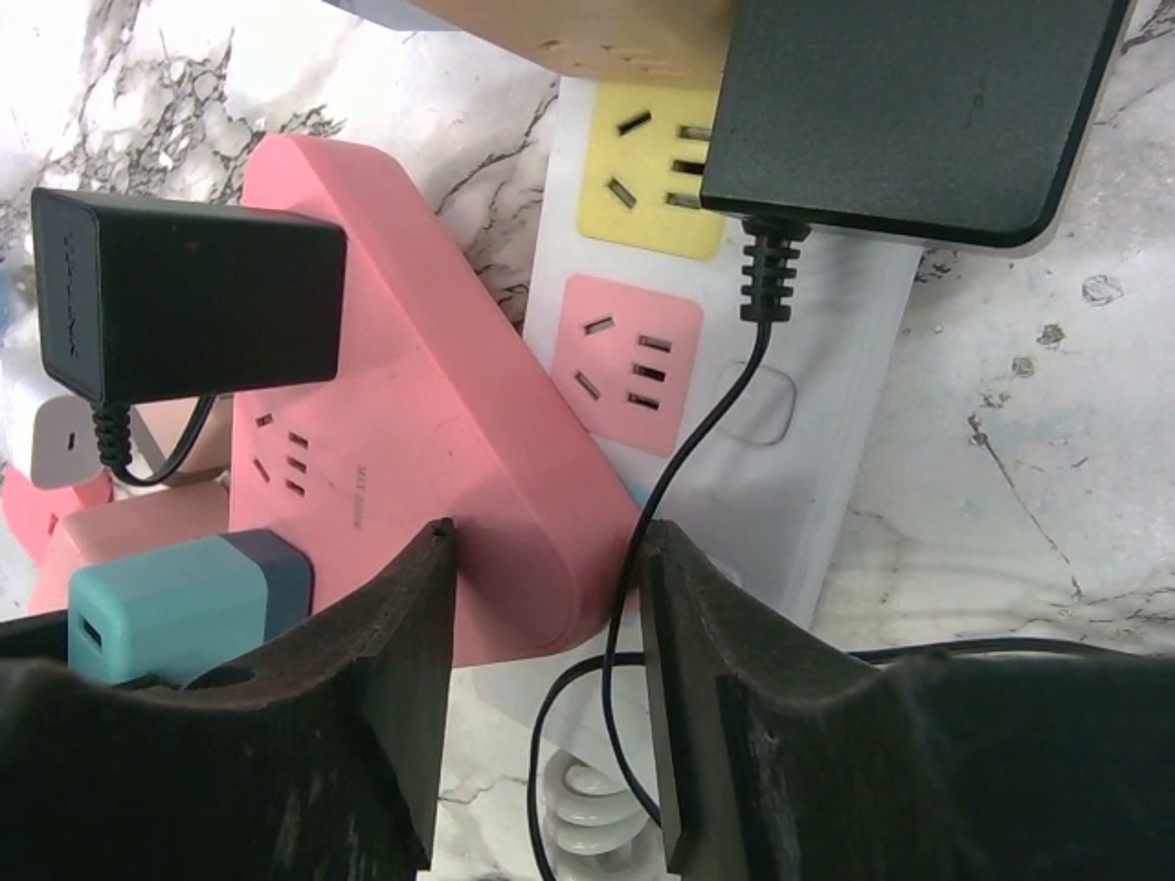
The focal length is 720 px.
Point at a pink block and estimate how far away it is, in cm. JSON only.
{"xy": [443, 421], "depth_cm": 14.5}
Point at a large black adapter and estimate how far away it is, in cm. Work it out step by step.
Location: (924, 120)
Edges: (716, 124), (1087, 124)
Span in pixels = 1087 - 716 = 371 px
Real span ≈ 4.3 cm
Depth = focal length · real span / span in pixels = 720 · 4.3 / 371 = 8.3 cm
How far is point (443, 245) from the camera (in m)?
0.166
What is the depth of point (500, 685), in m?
0.193
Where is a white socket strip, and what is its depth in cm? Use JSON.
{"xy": [760, 494], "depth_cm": 15.5}
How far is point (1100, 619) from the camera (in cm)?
14.8
